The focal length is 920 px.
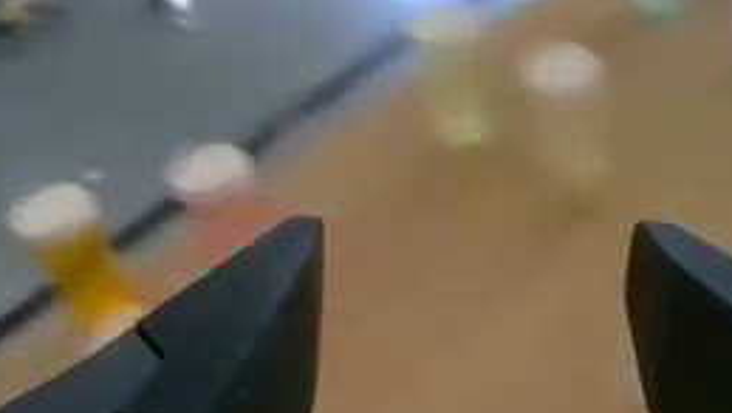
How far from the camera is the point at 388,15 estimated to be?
228.5cm

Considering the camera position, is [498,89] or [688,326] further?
[498,89]

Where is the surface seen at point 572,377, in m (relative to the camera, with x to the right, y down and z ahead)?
(0.069, 0.056, 0.309)

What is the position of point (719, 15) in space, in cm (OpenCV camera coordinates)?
(17.3, -9.3, 43.4)

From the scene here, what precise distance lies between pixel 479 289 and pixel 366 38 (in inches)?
76.51

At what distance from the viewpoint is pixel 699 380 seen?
87 mm

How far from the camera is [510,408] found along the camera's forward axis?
1.003 ft

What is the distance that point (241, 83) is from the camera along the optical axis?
221.9 centimetres

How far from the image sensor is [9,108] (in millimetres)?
2430

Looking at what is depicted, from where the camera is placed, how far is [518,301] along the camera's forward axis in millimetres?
338

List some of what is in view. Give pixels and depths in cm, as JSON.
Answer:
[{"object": "orange bottles", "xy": [66, 247], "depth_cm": 33.0}]

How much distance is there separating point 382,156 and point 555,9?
0.440ft

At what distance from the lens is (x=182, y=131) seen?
2139mm

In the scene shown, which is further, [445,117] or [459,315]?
[445,117]

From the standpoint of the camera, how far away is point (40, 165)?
2181 millimetres

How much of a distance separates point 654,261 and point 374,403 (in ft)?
0.77

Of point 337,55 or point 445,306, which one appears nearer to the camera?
point 445,306

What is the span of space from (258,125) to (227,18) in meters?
0.53
